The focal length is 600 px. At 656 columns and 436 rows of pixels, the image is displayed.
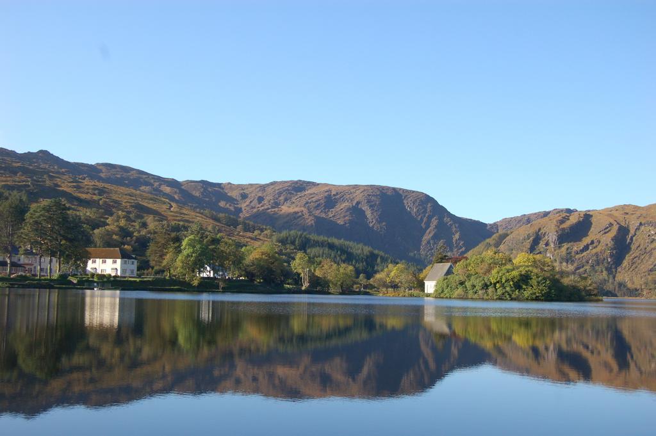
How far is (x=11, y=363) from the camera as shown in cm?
2005

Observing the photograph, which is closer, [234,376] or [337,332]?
[234,376]

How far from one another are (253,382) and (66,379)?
18.5 ft

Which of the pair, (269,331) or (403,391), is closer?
(403,391)

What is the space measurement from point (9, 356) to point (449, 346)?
767 inches

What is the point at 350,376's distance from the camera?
20.6 metres

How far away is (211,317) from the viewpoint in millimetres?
42750

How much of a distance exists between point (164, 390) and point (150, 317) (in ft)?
75.2

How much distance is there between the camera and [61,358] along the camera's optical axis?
21.4 m

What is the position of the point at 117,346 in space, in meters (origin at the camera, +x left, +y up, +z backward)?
(8.72, -5.34, -24.67)

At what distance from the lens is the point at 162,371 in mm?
19938

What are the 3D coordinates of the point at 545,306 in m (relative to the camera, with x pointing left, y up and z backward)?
(-27.61, -11.31, -75.56)

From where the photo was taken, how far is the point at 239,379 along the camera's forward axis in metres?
19.2

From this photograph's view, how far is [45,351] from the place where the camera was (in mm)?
22594

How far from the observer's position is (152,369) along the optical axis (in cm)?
2000

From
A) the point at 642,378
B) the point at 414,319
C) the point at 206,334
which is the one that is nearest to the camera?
the point at 642,378

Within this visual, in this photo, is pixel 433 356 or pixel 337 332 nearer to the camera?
pixel 433 356

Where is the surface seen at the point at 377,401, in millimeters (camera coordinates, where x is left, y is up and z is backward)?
(-1404, -5266, -17047)

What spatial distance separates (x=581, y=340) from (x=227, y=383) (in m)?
23.7

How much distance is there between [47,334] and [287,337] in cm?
1156

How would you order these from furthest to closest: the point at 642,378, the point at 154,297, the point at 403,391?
the point at 154,297 > the point at 642,378 > the point at 403,391

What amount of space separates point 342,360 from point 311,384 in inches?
200

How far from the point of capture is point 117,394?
16.4 metres
